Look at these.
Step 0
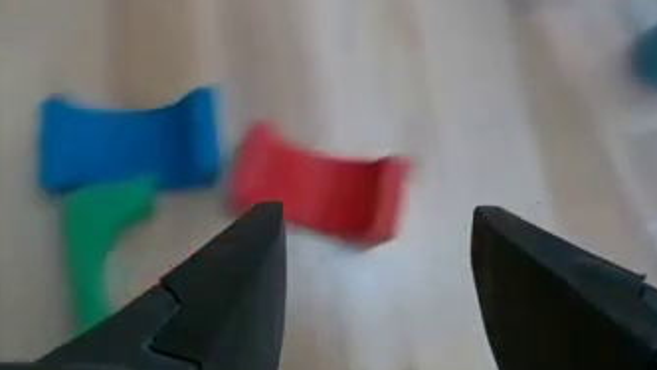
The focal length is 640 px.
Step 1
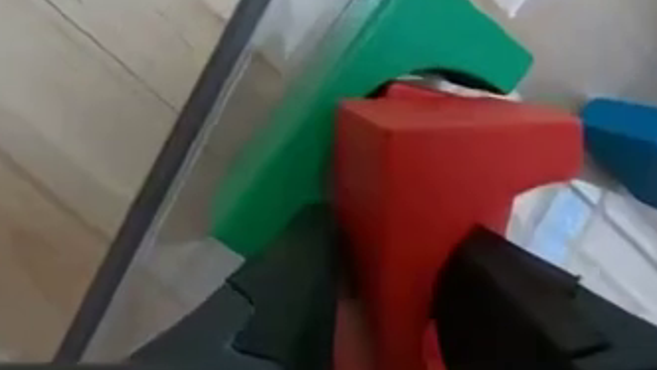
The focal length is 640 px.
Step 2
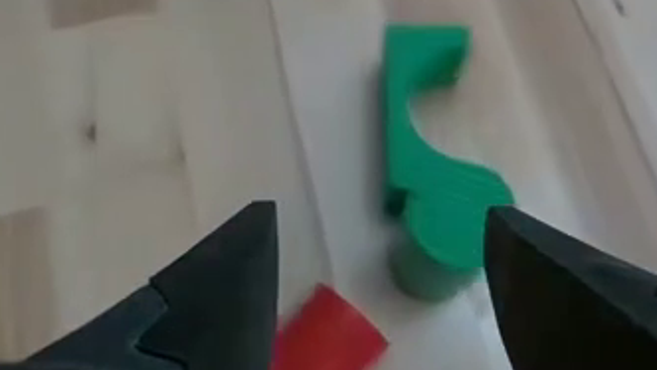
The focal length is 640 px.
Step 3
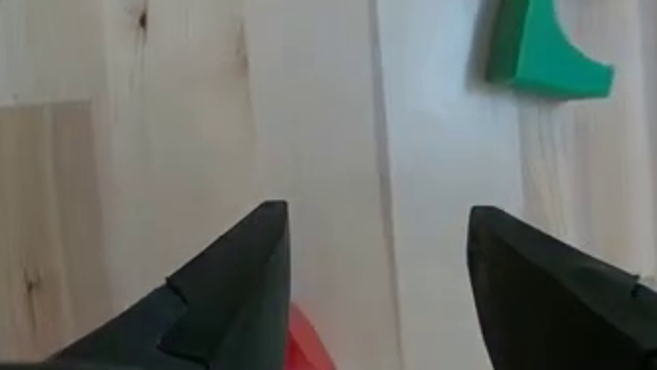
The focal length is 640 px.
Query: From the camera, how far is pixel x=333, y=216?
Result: Around 21.2 centimetres.
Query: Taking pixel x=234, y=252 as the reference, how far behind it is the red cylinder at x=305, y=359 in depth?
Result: I'd say 10.4 centimetres.
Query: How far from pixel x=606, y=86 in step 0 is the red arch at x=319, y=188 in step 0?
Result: I'd say 14.5 centimetres.
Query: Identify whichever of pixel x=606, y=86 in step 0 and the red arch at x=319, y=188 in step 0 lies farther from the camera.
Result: That's pixel x=606, y=86 in step 0.
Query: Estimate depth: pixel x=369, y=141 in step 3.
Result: Close to 21.0 centimetres.
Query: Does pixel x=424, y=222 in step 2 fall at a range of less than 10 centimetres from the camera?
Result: no
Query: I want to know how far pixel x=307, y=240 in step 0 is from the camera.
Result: Its depth is about 25.2 centimetres.
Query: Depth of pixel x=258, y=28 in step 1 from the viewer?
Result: The camera is 13.9 centimetres from pixel x=258, y=28 in step 1.
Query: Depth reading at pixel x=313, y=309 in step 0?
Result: About 24.8 centimetres from the camera.
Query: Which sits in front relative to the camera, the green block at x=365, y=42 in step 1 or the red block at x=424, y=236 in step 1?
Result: The red block is in front.
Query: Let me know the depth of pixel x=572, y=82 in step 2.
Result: I'd say 24.3 centimetres.
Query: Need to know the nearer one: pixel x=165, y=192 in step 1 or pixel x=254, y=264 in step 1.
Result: Pixel x=254, y=264 in step 1 is closer.
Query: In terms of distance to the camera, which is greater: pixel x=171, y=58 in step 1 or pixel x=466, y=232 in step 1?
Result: Pixel x=171, y=58 in step 1 is the farther one.
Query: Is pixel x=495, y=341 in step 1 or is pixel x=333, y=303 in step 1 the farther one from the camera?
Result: I think pixel x=333, y=303 in step 1.
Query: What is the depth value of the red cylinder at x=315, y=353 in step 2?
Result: Maybe 19.2 centimetres.
